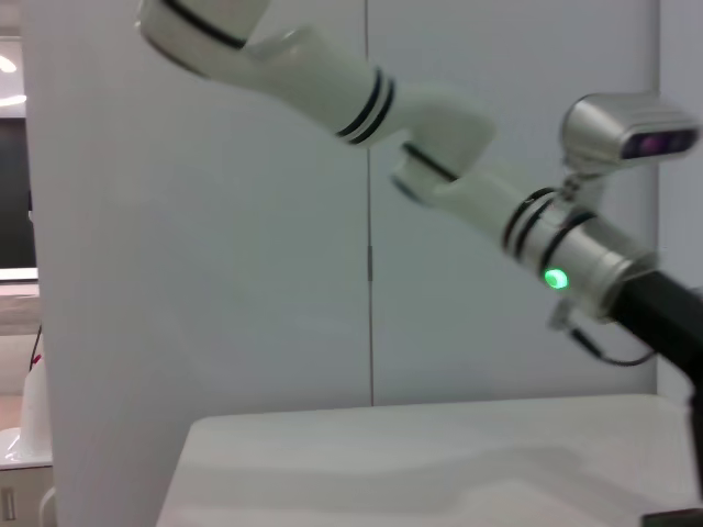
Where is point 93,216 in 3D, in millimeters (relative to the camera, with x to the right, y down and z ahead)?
(-298, -55, 754)

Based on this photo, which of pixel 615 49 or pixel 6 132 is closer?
pixel 615 49

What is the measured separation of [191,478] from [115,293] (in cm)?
25.5

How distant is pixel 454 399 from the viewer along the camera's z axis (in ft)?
2.799

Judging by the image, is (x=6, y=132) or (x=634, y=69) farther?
(x=6, y=132)

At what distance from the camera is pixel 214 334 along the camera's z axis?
792 millimetres

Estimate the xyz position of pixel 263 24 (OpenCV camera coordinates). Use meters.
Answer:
(-0.108, -0.270, 0.752)

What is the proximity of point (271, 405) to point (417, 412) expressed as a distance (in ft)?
0.584

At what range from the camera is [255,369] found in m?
0.806

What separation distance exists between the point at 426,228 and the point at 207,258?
0.872 feet

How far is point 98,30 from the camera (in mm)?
729

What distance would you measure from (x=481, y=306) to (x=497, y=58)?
11.89 inches

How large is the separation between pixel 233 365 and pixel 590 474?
413mm

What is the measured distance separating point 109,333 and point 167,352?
69 millimetres

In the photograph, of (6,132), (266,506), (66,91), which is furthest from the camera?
(6,132)

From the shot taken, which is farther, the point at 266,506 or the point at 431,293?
the point at 431,293

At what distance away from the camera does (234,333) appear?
79.6 centimetres

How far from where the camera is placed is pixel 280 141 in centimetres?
77.2

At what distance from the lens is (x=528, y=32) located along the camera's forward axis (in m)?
0.796

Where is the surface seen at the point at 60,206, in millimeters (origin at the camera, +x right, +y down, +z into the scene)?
(-332, -65, 748)

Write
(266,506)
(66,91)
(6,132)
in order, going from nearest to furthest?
(266,506) → (66,91) → (6,132)

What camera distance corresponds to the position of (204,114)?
0.756m

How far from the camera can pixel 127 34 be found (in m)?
0.733
